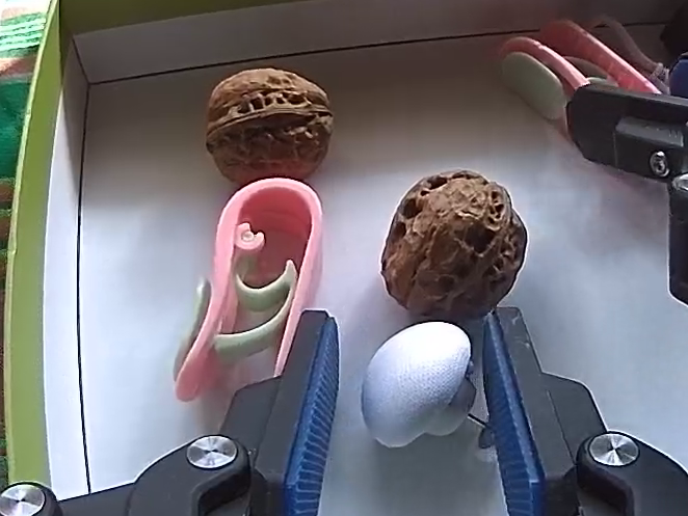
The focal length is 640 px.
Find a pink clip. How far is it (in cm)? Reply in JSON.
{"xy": [271, 221], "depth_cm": 13.3}
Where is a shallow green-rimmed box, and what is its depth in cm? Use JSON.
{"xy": [122, 193], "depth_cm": 14.7}
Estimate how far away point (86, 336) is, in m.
0.12
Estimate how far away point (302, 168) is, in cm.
14.4
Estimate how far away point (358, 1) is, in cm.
17.2
